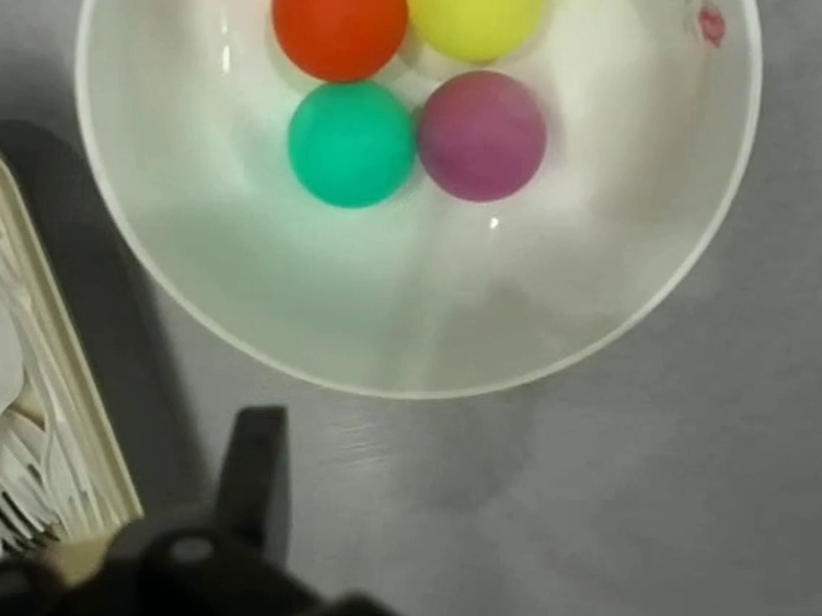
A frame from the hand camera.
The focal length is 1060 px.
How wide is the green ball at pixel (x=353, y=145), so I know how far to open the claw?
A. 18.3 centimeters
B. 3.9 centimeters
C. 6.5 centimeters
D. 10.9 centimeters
B.
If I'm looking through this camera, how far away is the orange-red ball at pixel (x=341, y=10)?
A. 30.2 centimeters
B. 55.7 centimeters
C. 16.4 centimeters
A.
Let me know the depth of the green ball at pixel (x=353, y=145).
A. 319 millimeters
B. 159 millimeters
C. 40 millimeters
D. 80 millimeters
A.
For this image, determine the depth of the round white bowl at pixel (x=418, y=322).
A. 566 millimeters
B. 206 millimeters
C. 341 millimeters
C.
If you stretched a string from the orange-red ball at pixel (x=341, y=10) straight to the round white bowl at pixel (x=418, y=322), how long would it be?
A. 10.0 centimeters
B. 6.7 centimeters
A.
